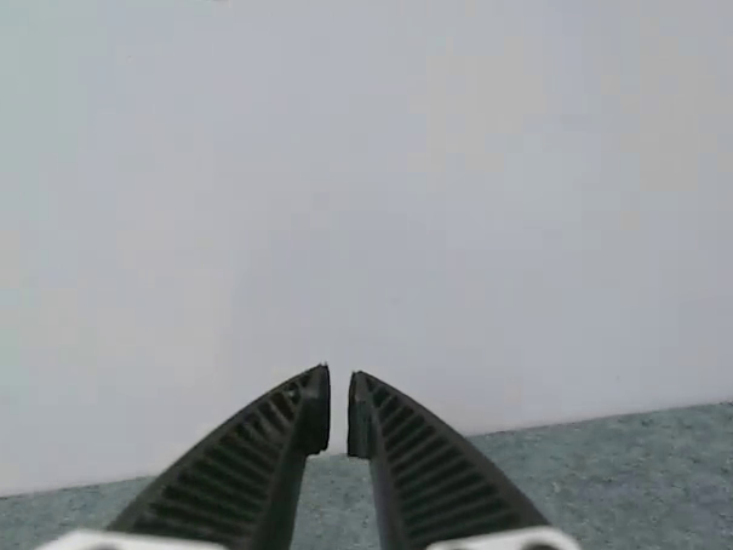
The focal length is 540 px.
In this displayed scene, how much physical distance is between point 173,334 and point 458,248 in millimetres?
236

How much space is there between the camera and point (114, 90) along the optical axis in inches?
14.92

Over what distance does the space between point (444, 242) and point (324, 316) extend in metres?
0.113

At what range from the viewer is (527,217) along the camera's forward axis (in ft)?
1.403

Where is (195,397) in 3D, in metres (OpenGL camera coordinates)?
(-0.141, -0.101, -0.456)

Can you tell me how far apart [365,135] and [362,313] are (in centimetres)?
14.1

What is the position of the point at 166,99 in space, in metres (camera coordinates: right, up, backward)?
(-0.139, 0.122, -0.385)

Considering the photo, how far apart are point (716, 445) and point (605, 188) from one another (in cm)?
21.1

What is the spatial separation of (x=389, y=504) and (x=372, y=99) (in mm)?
347

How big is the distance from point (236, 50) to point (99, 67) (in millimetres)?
92

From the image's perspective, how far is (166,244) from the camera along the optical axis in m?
0.413

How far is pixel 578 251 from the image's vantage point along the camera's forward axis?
1.436ft

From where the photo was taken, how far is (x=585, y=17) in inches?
14.85

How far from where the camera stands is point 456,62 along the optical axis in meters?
0.391

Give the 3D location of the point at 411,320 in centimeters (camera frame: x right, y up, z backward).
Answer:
(3.7, -3.8, -45.0)

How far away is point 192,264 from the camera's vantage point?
42.0 centimetres

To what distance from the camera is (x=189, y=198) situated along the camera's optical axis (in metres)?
0.405

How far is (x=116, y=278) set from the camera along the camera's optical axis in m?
0.417
